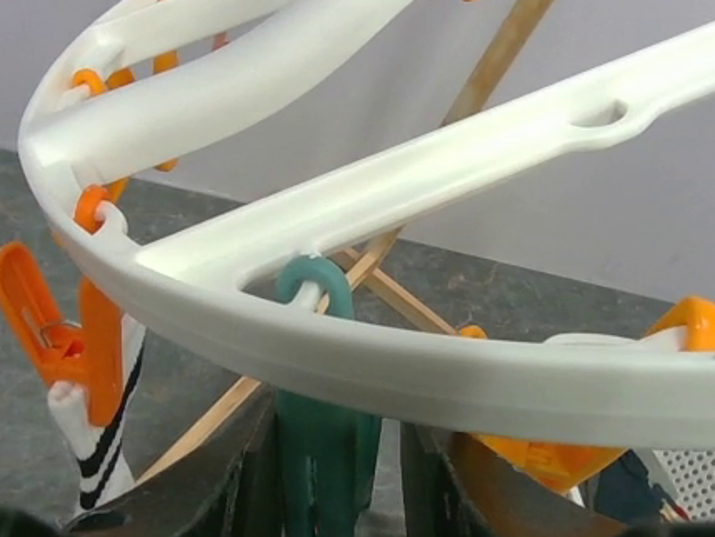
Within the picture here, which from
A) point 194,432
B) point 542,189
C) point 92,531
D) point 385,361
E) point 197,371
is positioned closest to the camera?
point 92,531

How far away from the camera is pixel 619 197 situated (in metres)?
0.817

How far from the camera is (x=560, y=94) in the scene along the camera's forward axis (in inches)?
5.06

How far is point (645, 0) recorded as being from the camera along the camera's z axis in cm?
62.8

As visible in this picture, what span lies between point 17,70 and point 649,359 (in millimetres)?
691

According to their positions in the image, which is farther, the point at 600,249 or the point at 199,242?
the point at 600,249

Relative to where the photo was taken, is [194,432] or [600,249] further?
[600,249]

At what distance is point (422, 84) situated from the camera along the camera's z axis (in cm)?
68.0

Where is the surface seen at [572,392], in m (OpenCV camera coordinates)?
(0.027, 0.016, 0.083)

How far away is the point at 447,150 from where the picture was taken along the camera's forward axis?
0.124 metres

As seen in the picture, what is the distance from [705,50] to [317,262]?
88 mm

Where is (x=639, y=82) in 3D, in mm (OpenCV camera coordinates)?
(54, -36, 129)

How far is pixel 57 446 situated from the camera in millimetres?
521

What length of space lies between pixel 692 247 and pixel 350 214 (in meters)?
0.904

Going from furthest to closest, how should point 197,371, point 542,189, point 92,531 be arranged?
point 542,189, point 197,371, point 92,531

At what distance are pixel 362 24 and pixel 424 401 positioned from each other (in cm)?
10.5

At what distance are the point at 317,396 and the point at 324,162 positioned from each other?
26.13 inches

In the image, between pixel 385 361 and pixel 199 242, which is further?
pixel 199 242

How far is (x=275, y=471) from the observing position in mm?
117

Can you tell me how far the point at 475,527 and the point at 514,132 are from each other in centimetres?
8.0

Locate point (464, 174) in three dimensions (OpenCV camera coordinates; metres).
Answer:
(0.020, -0.017, 0.123)

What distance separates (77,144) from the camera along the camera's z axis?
15.5 centimetres

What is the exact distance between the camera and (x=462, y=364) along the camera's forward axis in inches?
3.40
